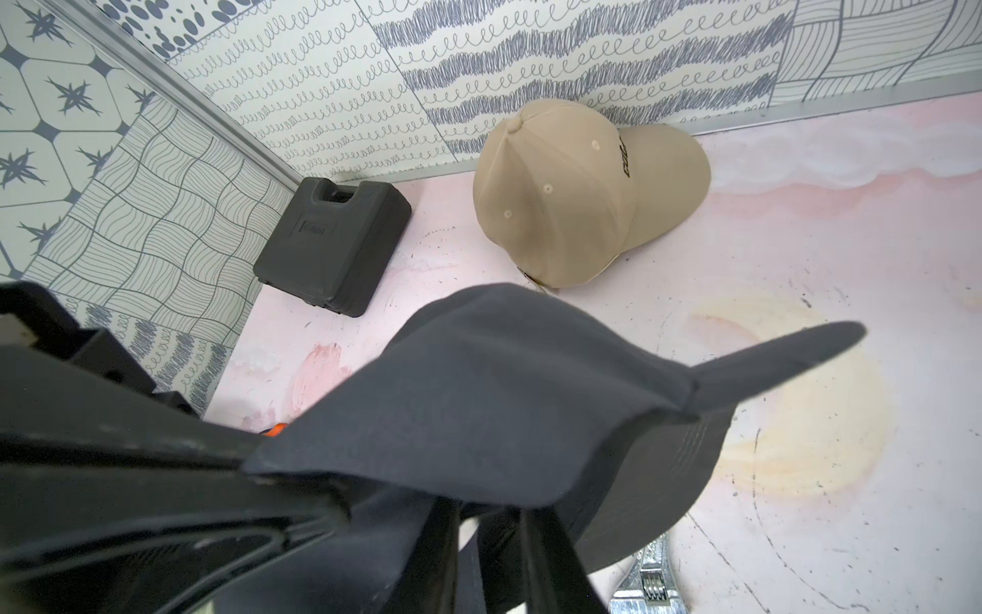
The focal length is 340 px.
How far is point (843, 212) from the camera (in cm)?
30.0
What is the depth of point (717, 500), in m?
0.264
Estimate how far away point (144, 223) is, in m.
0.539
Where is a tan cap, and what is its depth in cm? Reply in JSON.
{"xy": [579, 195], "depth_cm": 31.7}
